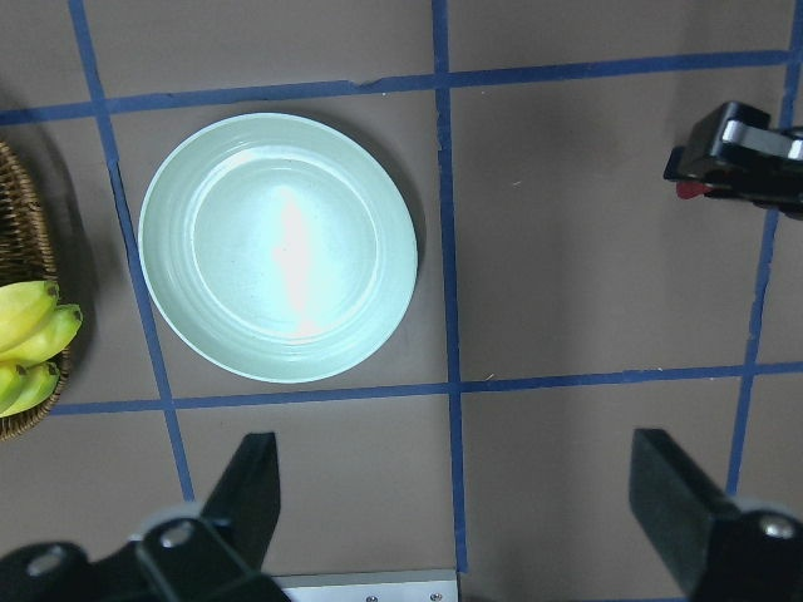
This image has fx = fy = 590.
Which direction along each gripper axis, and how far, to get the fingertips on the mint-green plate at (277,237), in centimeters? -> Left: 11.6 centimeters; up: 2.6 centimeters; forward: 28.1 centimeters
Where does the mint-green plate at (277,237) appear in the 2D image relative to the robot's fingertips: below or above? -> Above
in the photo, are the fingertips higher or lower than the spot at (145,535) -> Higher
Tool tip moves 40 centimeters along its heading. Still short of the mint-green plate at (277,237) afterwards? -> No
